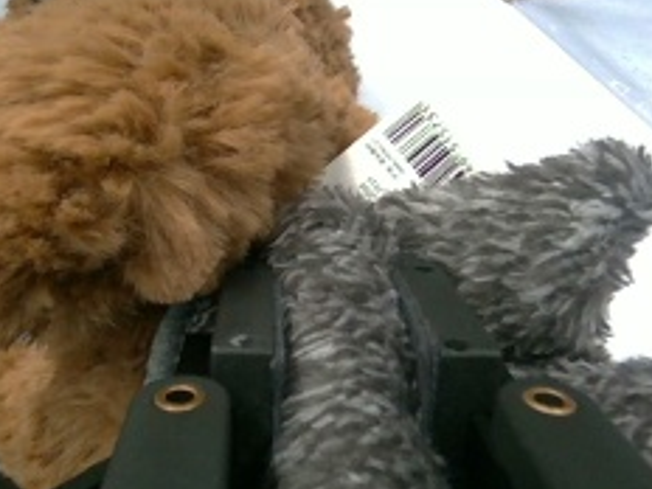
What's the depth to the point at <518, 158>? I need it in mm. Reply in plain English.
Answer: About 279 mm.
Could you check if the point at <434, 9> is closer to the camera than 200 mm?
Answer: No
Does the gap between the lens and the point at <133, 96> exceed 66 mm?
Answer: Yes
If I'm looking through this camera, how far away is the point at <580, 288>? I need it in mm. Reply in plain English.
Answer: Around 106 mm.
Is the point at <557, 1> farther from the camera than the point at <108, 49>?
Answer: Yes
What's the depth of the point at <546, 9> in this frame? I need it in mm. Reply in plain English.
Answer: About 344 mm from the camera.
